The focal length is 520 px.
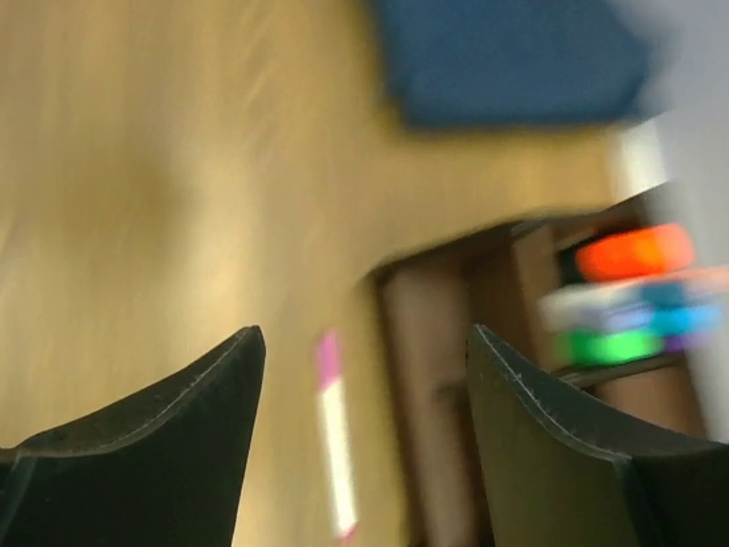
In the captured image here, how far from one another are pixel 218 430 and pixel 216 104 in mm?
267

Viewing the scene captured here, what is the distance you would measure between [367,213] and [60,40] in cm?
20.8

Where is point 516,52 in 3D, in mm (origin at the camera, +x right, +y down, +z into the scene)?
(107, -154, 358)

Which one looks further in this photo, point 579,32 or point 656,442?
point 579,32

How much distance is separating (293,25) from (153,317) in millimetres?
212

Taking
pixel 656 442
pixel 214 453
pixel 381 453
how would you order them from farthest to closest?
pixel 381 453
pixel 214 453
pixel 656 442

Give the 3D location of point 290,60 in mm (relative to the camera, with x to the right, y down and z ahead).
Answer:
(-49, -142, 348)

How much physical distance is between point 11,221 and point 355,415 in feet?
0.73

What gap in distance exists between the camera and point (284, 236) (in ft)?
1.08

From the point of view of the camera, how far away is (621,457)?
0.05 meters

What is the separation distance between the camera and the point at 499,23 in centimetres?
36.0

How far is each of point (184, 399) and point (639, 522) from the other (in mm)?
74

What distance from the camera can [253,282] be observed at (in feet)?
1.04

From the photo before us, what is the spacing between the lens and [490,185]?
377 mm

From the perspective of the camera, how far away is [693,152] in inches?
17.36

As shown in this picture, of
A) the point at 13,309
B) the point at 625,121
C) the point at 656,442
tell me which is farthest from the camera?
the point at 625,121

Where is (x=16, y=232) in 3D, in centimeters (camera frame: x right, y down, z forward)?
(-18.8, -2.2, 28.7)

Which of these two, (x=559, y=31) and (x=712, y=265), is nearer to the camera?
(x=559, y=31)

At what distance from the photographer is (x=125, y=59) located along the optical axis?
0.32 meters

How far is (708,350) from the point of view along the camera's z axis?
430 mm

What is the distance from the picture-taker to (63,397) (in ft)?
0.92

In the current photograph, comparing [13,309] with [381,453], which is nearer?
[13,309]

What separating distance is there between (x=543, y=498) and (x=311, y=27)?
352 millimetres
